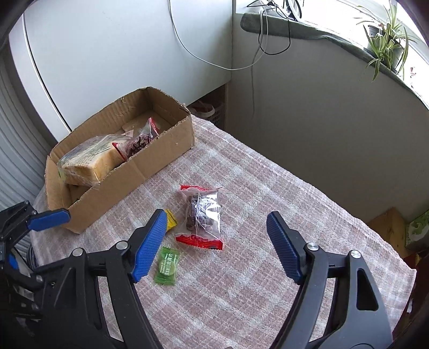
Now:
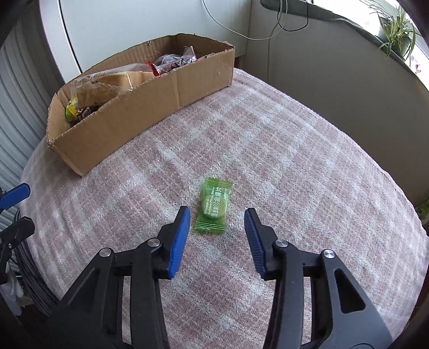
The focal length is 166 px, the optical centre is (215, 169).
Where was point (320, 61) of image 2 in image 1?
[305, 85]
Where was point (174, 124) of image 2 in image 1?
[142, 196]
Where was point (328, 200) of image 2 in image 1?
[268, 265]
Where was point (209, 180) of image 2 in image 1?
[164, 248]
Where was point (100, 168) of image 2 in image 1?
[91, 230]
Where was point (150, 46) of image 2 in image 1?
[123, 102]
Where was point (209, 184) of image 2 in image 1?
[163, 251]
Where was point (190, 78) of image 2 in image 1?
[147, 158]
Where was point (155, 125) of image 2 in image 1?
[128, 195]
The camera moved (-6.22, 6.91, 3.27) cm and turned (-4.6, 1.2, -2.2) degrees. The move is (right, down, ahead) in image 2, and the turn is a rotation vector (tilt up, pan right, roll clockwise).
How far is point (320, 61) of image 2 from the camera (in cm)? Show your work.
Match in image 1: (305, 85)
Lens distortion: too large to triangulate
Estimated depth: about 38.8 cm
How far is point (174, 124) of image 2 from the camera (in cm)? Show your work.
Match in image 1: (142, 196)
Lens distortion: too large to triangulate
Estimated depth: about 18.5 cm
